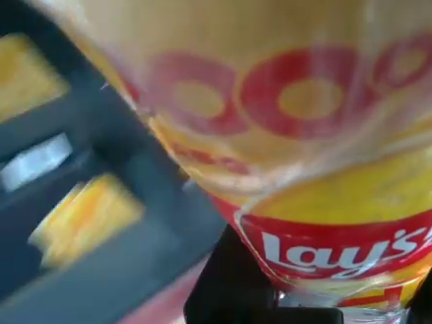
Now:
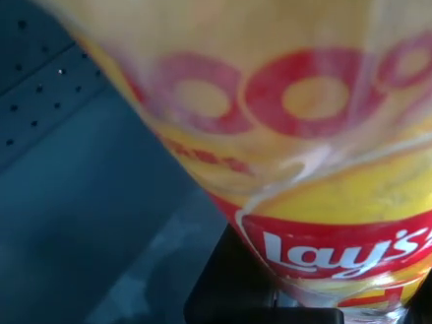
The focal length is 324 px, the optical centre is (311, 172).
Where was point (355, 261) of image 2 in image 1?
on the gripper
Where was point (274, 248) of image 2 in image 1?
on the gripper
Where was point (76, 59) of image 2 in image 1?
out of view
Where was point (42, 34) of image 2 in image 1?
out of view
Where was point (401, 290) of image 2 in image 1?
on the gripper
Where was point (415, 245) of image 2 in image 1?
on the gripper
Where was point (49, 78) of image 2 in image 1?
out of view
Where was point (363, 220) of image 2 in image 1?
on the gripper
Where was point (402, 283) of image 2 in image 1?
on the gripper
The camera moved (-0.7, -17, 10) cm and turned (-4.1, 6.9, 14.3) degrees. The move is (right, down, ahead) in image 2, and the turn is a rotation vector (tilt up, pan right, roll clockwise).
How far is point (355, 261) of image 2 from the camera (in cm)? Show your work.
Same point in image 1: it moves with the camera, so can't triangulate
Estimated depth ≈ 6.2 cm
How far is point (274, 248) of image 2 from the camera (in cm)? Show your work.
Same point in image 1: it moves with the camera, so can't triangulate
Estimated depth ≈ 6.3 cm
